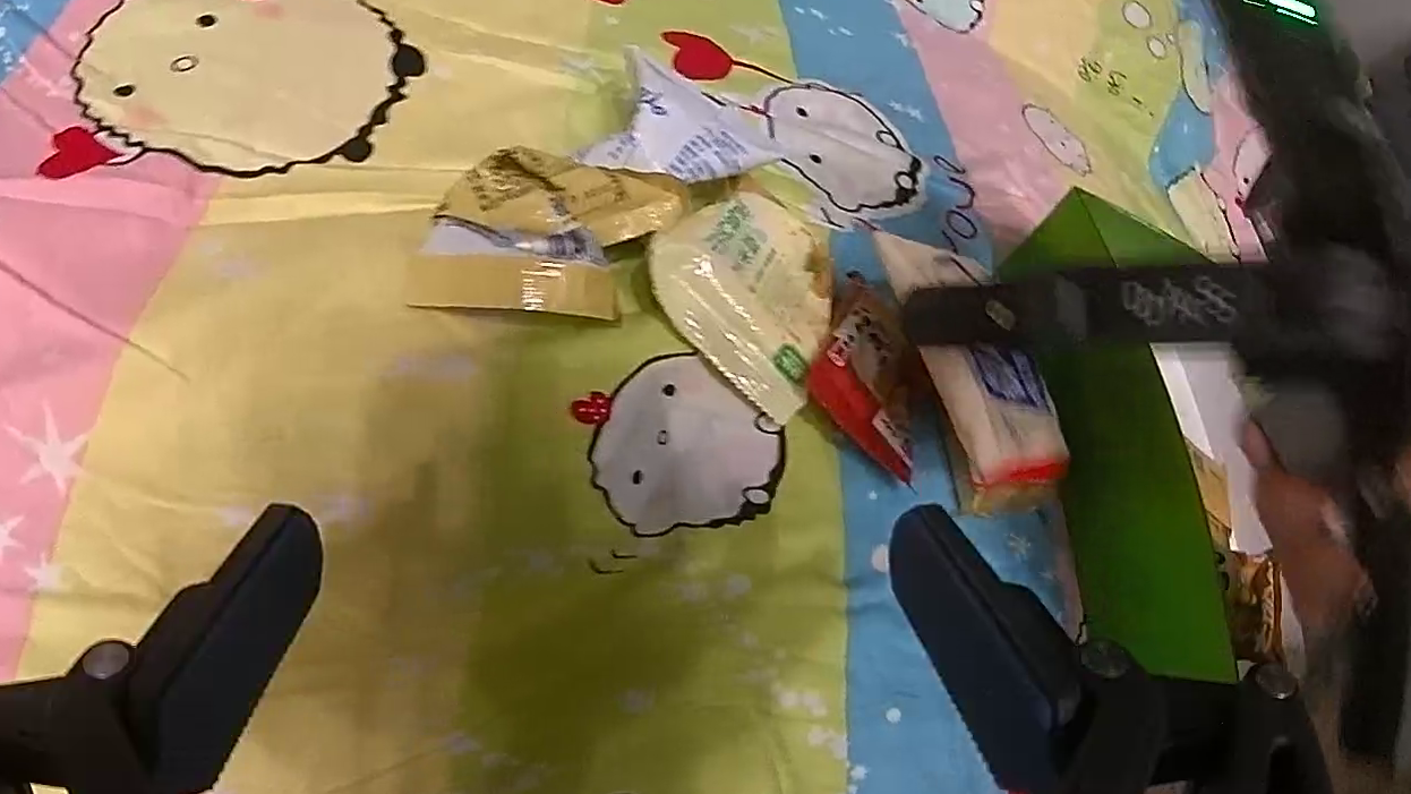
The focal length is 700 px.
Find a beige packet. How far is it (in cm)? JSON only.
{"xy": [740, 278], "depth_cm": 22.9}
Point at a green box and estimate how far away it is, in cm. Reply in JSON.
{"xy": [1130, 493], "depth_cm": 22.3}
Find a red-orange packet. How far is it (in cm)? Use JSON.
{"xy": [860, 369], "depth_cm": 23.3}
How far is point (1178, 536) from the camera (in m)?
0.193
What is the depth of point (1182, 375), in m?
0.353
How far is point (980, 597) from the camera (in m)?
0.080
